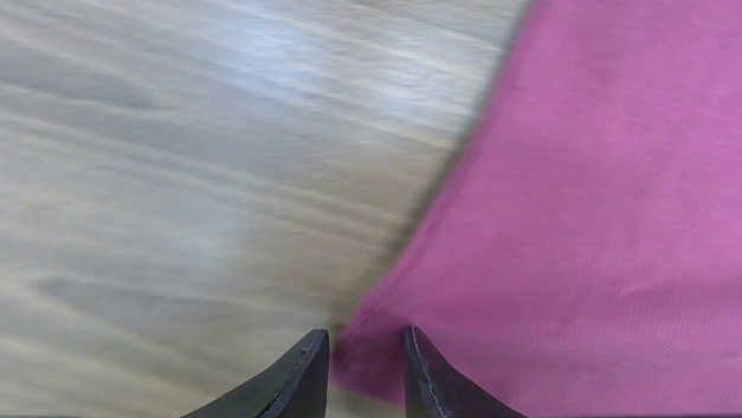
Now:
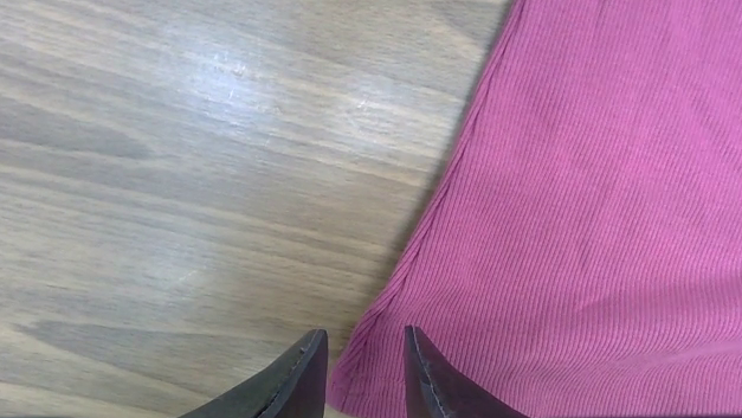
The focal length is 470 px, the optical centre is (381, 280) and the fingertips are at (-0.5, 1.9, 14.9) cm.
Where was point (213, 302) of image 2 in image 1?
[220, 267]
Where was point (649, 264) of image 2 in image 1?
[712, 250]
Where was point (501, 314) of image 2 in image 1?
[529, 297]
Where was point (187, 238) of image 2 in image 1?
[193, 197]
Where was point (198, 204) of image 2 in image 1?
[204, 160]
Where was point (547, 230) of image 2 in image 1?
[591, 204]
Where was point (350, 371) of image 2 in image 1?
[356, 349]
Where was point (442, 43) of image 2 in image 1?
out of view
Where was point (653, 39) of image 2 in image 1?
out of view
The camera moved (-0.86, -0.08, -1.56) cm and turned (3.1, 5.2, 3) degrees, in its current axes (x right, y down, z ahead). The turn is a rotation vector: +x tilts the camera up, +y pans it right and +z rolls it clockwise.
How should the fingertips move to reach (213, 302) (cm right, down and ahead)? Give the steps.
In image 1: (220, 267)
Lens distortion: small
Without the rotation = (220, 267) rotated by (-3.1, -5.2, -3) degrees = (171, 302)
Parallax in x = 171 - 213 = -42 px
Pixels from centre = 171 - 381 = -210 px
Depth = (focal length * move right - pixels from centre * move ahead) / parallax = (470 * (-0.86) - (-210) * (-1.56)) / (-42) = (-404.2 - 327.6) / (-42) = -731.8 / (-42) = 17.4 cm
Right of the camera = (x - centre x) * depth / focal length = (213 - 381) * 17.4 / 470 = -6.2 cm
Down from the camera = (y - centre y) * depth / focal length = (302 - 280) * 17.4 / 470 = 0.8 cm
Offset = (right, down, depth) - fingertips = (-6.2, 0.8, 17.4) - (-0.5, 1.9, 14.9) = (-5.7, -1.1, 2.5) cm
Would the fingertips close on that exact spot? no
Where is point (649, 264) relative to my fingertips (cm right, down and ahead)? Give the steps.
In image 1: (712, 250)
Lens distortion: small
Without the rotation = (712, 250) rotated by (-3.1, -5.2, -3) degrees = (650, 261)
Parallax in y = 261 - 264 = -3 px, too small to triangulate
Depth ~ 16.9 cm
Right of the camera ~ 9.8 cm
Down from the camera ~ -0.6 cm
Offset = (right, down, depth) - fingertips = (9.8, -0.6, 16.9) - (-0.5, 1.9, 14.9) = (10.3, -2.5, 2.0) cm
Would the fingertips close on that exact spot? no
